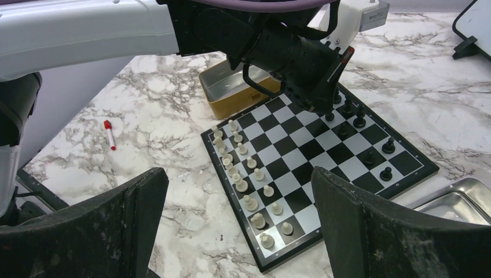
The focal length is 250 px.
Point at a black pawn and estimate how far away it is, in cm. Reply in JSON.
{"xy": [387, 147], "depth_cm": 36.9}
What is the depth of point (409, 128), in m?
0.405
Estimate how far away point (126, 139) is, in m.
0.586
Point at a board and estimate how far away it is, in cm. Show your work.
Pixel: (292, 141)
Opposite edges: (231, 204), (382, 121)
Apparent size = √((382 - 231)² + (204 - 121)²) = 172 px
Actual size ≈ 28.0 cm
Depth = focal length · actual size / apparent size = 250 · 28.0 / 172 = 40.7 cm
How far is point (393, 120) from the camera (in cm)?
42.1
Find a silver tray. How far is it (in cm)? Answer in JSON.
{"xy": [459, 202], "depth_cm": 32.3}
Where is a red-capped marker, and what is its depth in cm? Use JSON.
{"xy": [107, 127], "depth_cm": 61.8}
